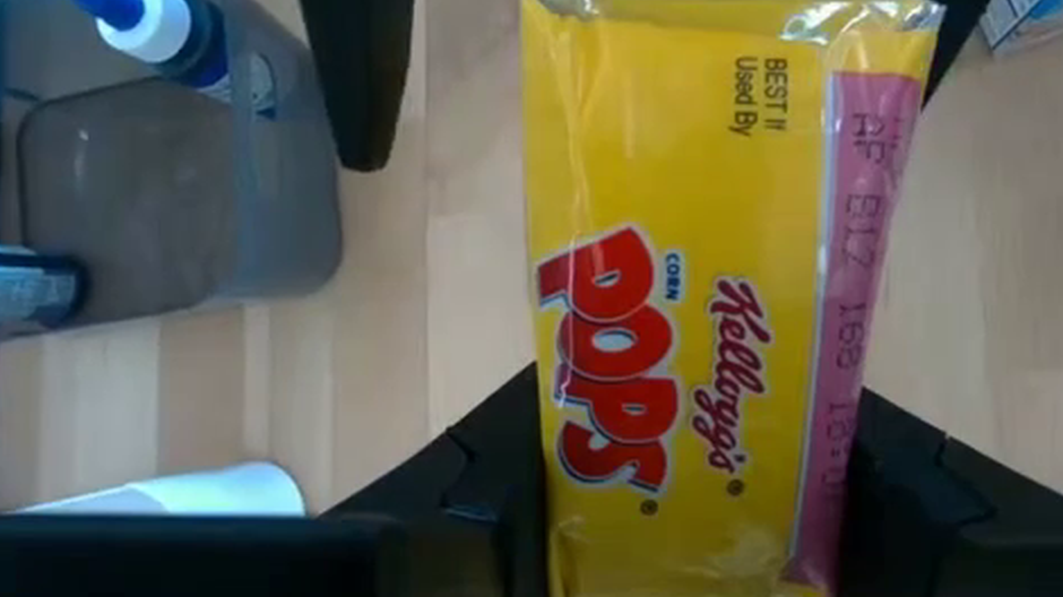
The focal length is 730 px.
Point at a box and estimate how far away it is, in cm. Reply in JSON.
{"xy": [704, 274], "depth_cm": 6.9}
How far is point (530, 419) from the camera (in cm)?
7.8
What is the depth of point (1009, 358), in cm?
28.7
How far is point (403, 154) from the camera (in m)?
0.342
